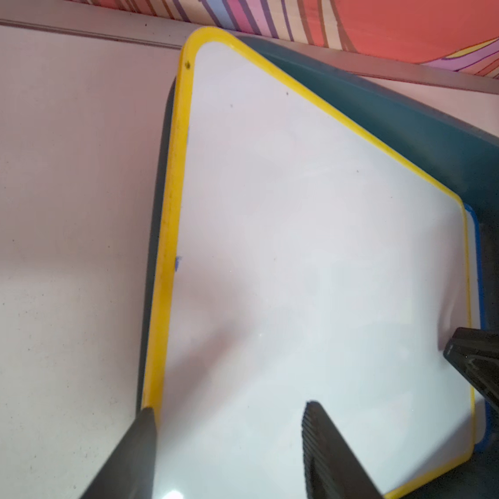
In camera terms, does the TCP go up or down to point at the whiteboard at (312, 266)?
up
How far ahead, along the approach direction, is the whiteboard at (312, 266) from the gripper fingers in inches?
around 2.7 inches
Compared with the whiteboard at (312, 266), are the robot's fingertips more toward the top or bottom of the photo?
bottom
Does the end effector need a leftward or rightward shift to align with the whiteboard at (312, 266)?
right
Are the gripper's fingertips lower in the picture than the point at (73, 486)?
no
